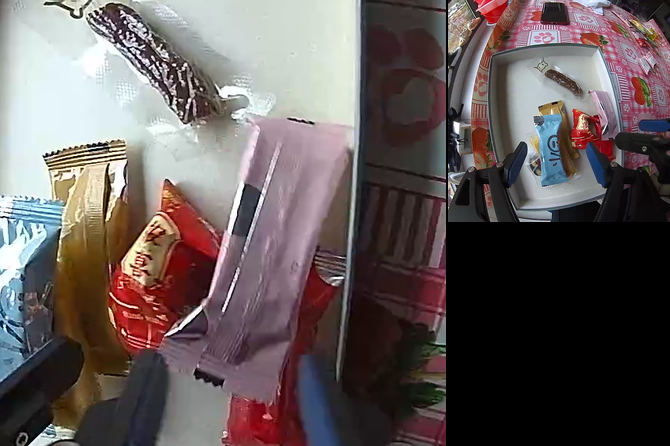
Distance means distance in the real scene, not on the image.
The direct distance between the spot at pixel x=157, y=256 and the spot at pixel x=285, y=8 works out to 10.0 centimeters.
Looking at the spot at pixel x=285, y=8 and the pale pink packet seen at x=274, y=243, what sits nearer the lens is the pale pink packet seen at x=274, y=243.
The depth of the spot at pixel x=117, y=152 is 18.8 centimeters.
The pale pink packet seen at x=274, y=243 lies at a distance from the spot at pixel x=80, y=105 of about 11.5 centimeters.
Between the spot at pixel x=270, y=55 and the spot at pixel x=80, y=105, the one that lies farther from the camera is the spot at pixel x=80, y=105.
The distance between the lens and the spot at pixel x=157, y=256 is 16.2 centimeters.
